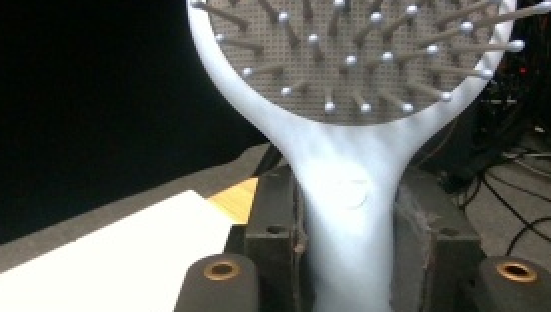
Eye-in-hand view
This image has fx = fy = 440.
- For the pale blue plastic hairbrush seen at column 347, row 189 and the point at column 87, row 279, which is farther from the camera?
- Of the pair the pale blue plastic hairbrush seen at column 347, row 189 and the point at column 87, row 279, the one farther out is the point at column 87, row 279.
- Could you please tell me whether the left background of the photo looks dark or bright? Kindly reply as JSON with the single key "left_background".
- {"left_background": "dark"}
- Compare the point at column 125, row 117 with the point at column 497, row 253: which one is closer to the camera?
- Between the point at column 125, row 117 and the point at column 497, row 253, the lens is nearest to the point at column 125, row 117.
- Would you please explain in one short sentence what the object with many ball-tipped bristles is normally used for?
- It is normally used for brushing and detangling hair.
- how far away is the point at column 381, row 263 from the camera in this shot
- In this image, the depth of the point at column 381, row 263 is roughly 8.9 cm.
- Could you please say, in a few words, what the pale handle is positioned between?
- Between the dark gripper jaws.
- closer one? the point at column 431, row 293 / the point at column 527, row 187
- Comparing the point at column 431, row 293 with the point at column 527, row 187, the nearer to the camera is the point at column 431, row 293.
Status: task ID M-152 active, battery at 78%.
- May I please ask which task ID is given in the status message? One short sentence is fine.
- The task ID is M-152.
